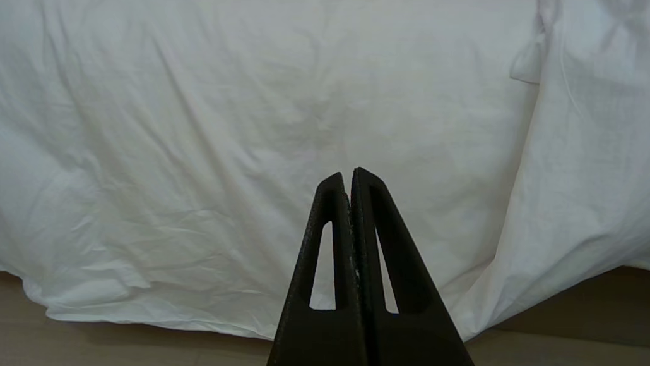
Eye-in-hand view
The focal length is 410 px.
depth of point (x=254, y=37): 48 centimetres.
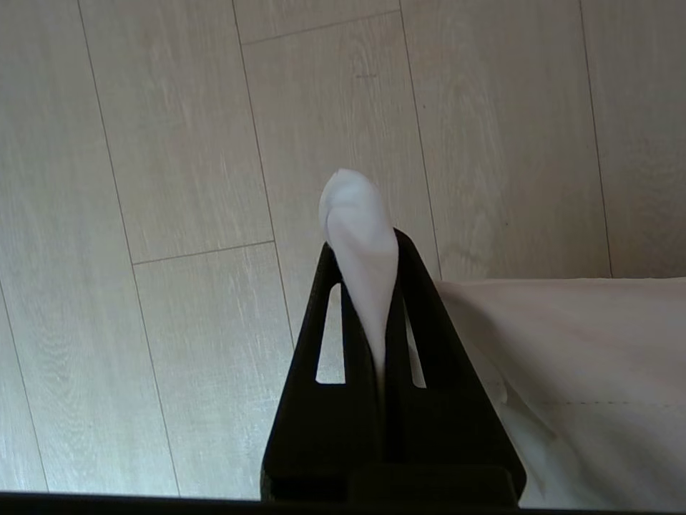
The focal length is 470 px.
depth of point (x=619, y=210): 54 centimetres.
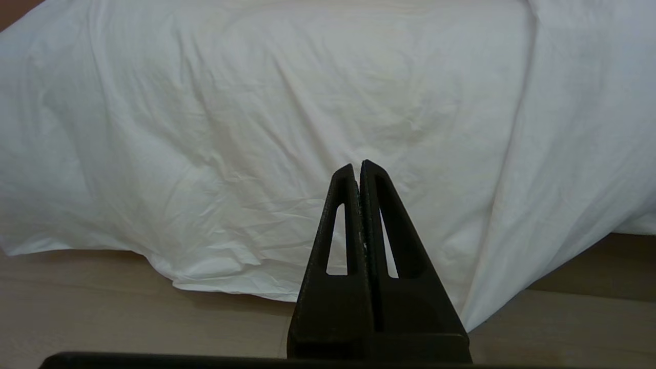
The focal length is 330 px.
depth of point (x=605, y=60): 40 centimetres.
